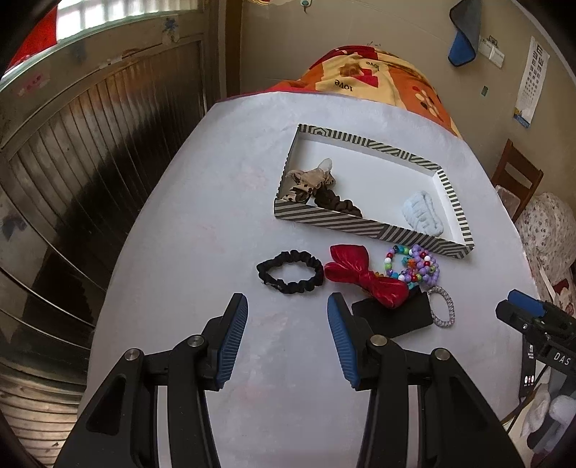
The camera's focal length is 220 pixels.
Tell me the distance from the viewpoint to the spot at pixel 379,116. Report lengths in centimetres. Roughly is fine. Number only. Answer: 45
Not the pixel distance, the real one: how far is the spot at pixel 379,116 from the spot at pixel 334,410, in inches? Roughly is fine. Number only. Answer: 23
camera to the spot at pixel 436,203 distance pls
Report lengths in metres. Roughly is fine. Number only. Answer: 0.36
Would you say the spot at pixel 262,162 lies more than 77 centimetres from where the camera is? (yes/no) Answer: No
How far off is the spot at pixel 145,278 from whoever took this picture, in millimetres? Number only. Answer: 228
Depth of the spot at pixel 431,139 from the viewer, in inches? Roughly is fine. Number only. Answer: 18
